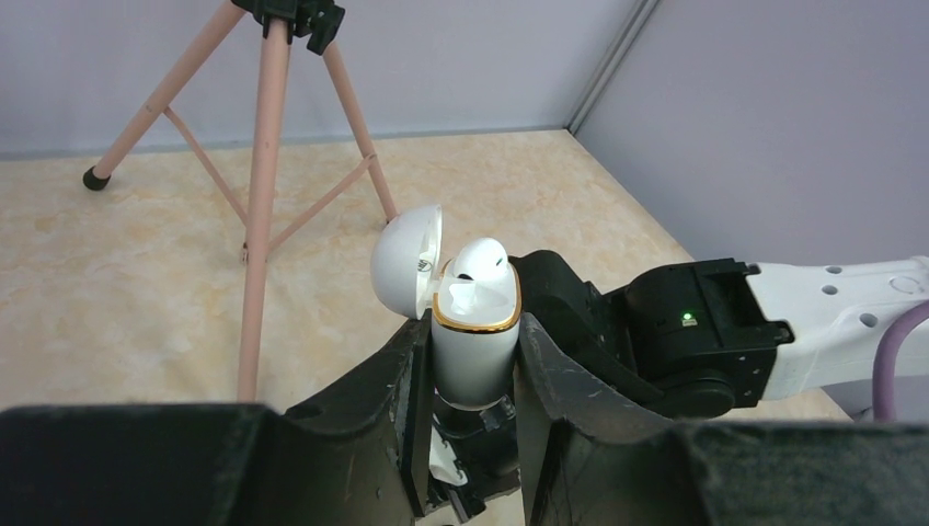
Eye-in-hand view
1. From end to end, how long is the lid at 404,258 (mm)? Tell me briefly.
The longest side of the lid at 404,258 is approximately 29 mm.
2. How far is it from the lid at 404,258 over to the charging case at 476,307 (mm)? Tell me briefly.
Straight-line distance, the lid at 404,258 to the charging case at 476,307: 21 mm.
